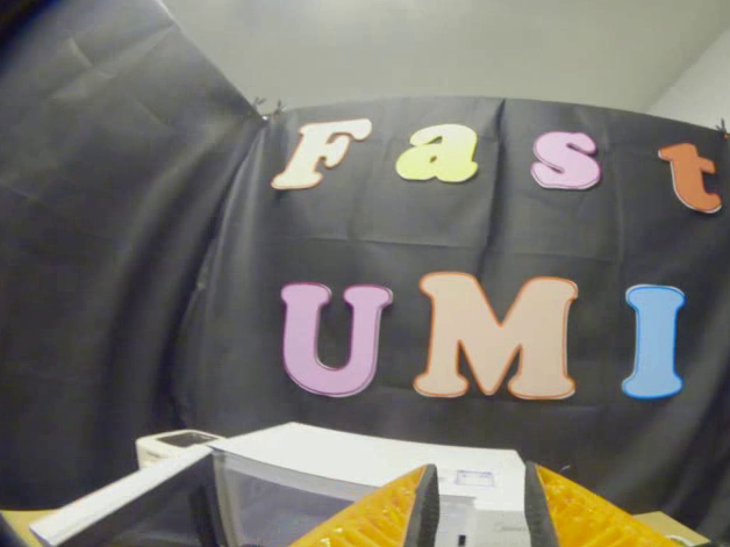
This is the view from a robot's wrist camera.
how far is point [285, 387] from point [373, 88] in real life
Round it. Say it as you would aloud.
two hundred eighteen centimetres

So how far away from us is point [373, 88] in this picture? Round it. Say it as you would aloud.
two hundred twenty-eight centimetres

Estimate the camera's range to point [277, 167]. Round it. Say it as you would aloud.
one hundred twenty-four centimetres

How long would a straight line from point [324, 362] to point [277, 167] be? Round it. Say it as you would aloud.
seventy-six centimetres

